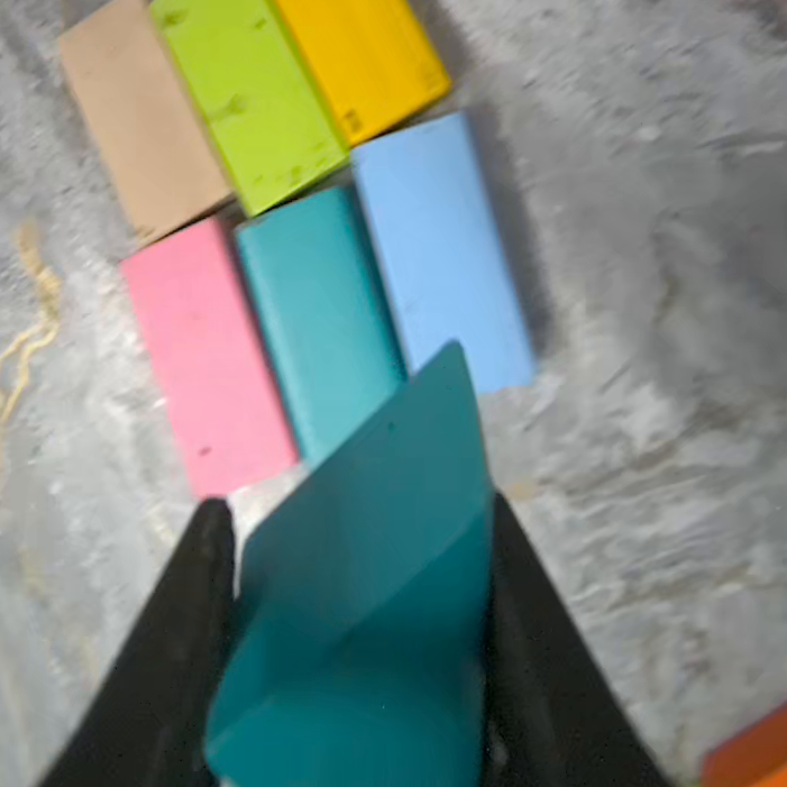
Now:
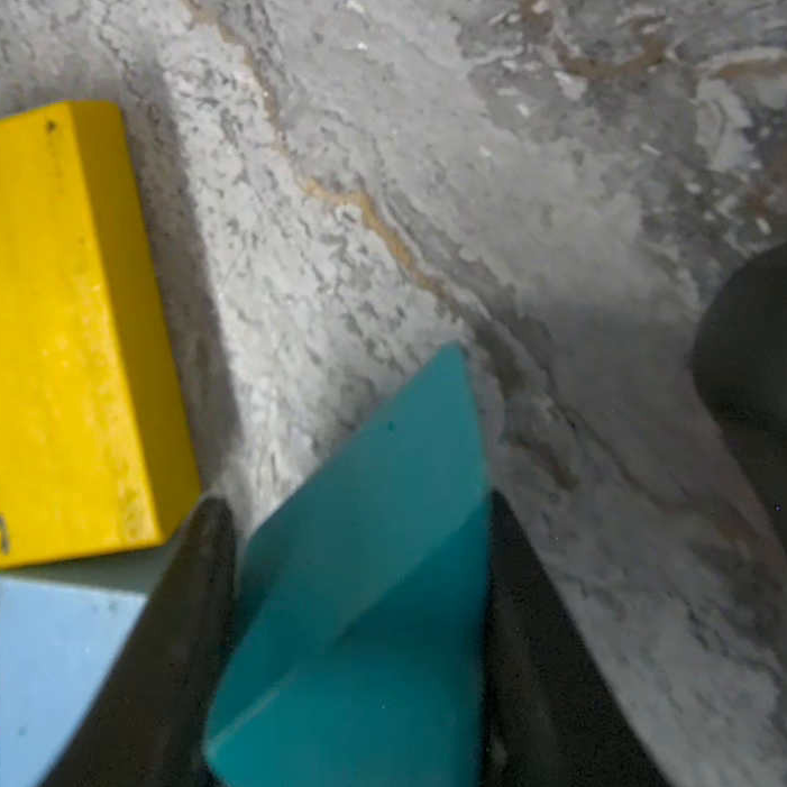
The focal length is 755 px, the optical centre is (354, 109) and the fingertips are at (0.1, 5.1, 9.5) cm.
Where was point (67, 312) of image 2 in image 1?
out of view
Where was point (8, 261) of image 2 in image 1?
out of view
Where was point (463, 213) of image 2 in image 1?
out of view
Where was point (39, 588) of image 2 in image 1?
[384, 140]
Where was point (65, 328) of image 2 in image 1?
out of view
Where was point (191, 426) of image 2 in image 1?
[439, 50]
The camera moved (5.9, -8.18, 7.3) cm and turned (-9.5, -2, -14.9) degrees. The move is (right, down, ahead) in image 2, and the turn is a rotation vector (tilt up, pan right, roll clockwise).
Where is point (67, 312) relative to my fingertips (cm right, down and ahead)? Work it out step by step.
Match in image 1: out of view, so can't triangulate
Depth by eye ≈ 10.5 cm
Right of the camera ≈ -4.0 cm
Down from the camera ≈ 2.6 cm
Offset = (right, down, depth) - fingertips = (-4.0, 2.6, 10.5) - (0.1, 5.1, 9.5) = (-4.1, -2.5, 1.0) cm
Would closing now pinch that exact spot? no
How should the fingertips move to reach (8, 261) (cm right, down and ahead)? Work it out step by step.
Match in image 1: out of view, so can't triangulate
Depth by eye ≈ 10.7 cm
Right of the camera ≈ -4.9 cm
Down from the camera ≈ 2.0 cm
Offset = (right, down, depth) - fingertips = (-4.9, 2.0, 10.7) - (0.1, 5.1, 9.5) = (-5.0, -3.1, 1.2) cm
Would closing now pinch that exact spot? no
